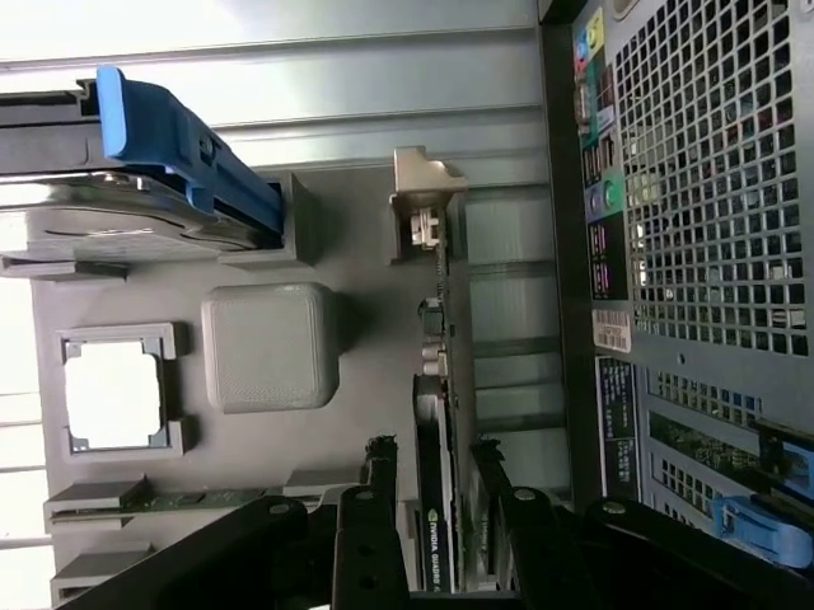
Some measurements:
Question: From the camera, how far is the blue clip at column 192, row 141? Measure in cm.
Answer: 11.2 cm from the camera.

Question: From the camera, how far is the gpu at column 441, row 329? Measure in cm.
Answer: 17.8 cm from the camera.

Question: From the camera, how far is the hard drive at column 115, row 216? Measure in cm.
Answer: 12.4 cm from the camera.

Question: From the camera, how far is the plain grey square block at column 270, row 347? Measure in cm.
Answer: 10.9 cm from the camera.

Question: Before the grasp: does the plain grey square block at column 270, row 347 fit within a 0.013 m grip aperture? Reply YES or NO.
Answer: NO

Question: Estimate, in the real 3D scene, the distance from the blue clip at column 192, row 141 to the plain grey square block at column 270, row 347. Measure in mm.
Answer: About 50 mm apart.

